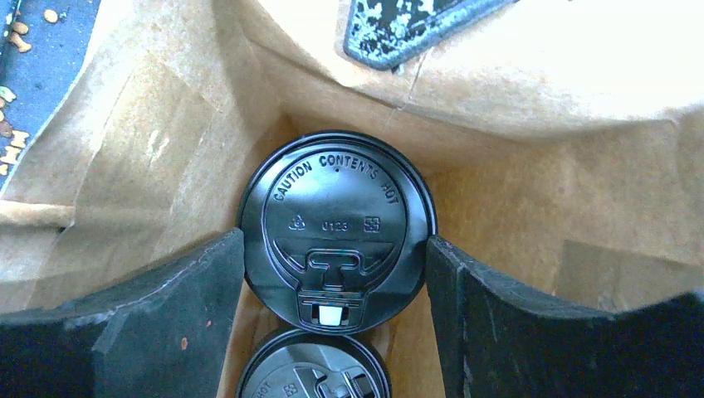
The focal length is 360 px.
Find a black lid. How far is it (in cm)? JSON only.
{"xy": [338, 224], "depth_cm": 14.3}
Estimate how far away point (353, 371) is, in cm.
16.7
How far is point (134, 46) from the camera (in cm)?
7.7
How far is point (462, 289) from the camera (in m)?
0.098
